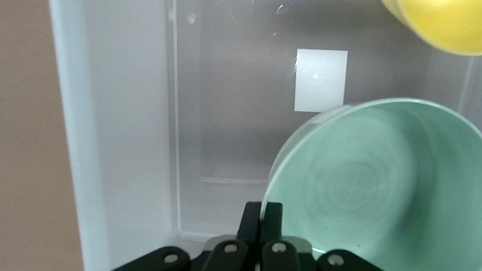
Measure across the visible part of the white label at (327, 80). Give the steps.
Actual span ≈ 3.6 cm
Edge pixels: (295, 80), (345, 81)
Span in pixels = √((345 − 295)² + (81 − 80)²) = 50 px
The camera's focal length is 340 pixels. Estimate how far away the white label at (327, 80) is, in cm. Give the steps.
Depth = focal length × actual span ÷ span in pixels = 340 × 3.6 ÷ 50 = 24.5 cm
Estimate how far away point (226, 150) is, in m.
0.268
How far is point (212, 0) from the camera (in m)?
0.234
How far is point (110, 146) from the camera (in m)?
0.242
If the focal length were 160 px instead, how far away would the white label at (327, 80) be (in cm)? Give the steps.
Depth = focal length × actual span ÷ span in pixels = 160 × 3.6 ÷ 50 = 11.5 cm
